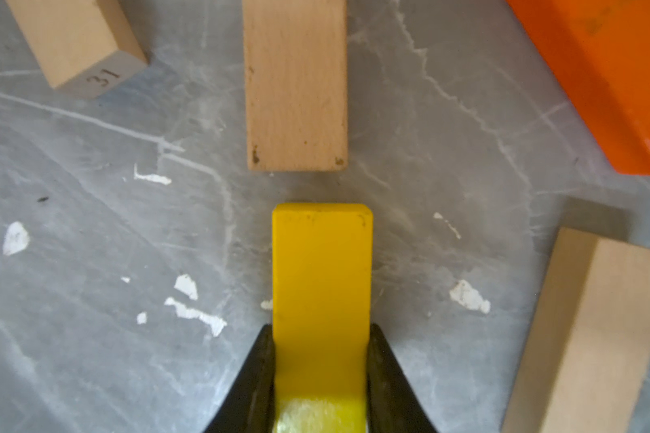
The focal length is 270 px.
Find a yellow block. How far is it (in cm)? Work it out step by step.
Location: (321, 234)
Edges: (273, 320), (369, 320)
Size in pixels = 369 − 273 = 96 px
Physical size ≈ 2.9 cm
Distance = focal length × physical size / size in pixels = 270 × 2.9 / 96 = 8.2 cm
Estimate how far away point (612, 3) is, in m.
0.075
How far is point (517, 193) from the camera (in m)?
0.092
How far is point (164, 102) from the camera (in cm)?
9.4
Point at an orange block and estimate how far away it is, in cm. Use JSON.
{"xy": [604, 10], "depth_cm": 7.5}
